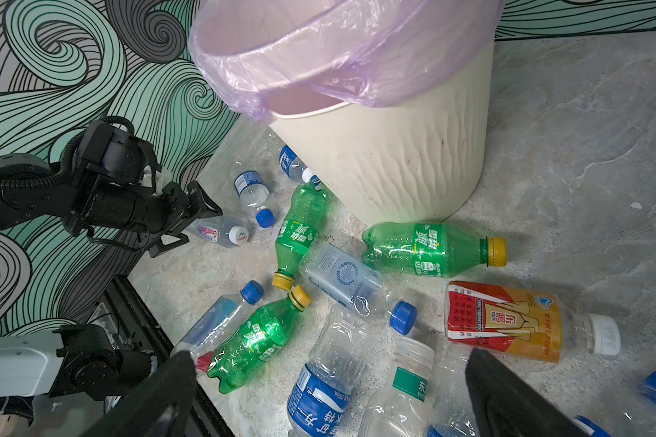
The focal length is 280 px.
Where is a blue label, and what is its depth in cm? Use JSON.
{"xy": [316, 402], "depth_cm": 29.0}
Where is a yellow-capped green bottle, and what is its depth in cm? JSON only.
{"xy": [422, 249], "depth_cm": 31.2}
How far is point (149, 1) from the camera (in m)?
0.60
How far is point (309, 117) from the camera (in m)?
0.21
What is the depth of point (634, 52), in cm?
36.3
